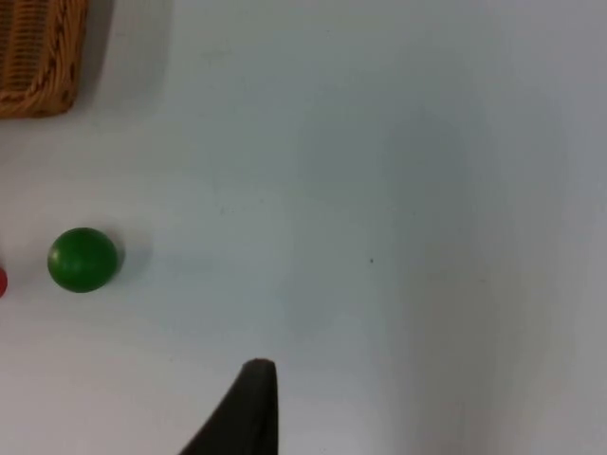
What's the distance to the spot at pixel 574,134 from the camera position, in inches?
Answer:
15.8
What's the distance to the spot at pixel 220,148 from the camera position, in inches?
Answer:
16.9
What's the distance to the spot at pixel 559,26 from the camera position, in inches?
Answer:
16.5
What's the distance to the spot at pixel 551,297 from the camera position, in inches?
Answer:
14.9
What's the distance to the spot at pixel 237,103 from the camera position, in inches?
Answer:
17.1
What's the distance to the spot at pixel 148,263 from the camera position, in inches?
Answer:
16.4
